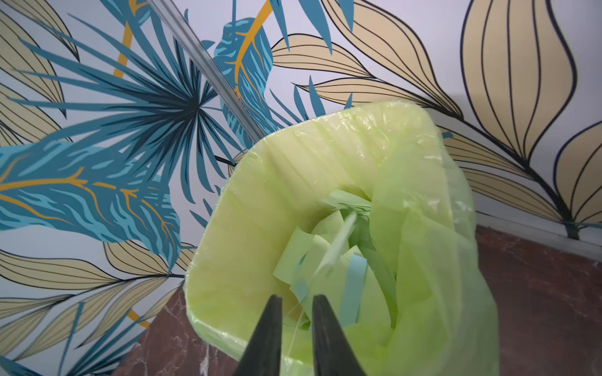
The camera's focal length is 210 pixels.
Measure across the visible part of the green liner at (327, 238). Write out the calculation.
Physical size ≈ 21.2 cm
Edge pixels: (202, 238), (475, 238)
Size in pixels = 475 − 202 = 273 px
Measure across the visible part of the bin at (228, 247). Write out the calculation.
Physical size ≈ 21.2 cm
Edge pixels: (202, 238), (475, 238)
Size in pixels = 475 − 202 = 273 px
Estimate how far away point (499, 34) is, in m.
0.196
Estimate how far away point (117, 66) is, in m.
0.437
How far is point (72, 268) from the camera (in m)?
0.463
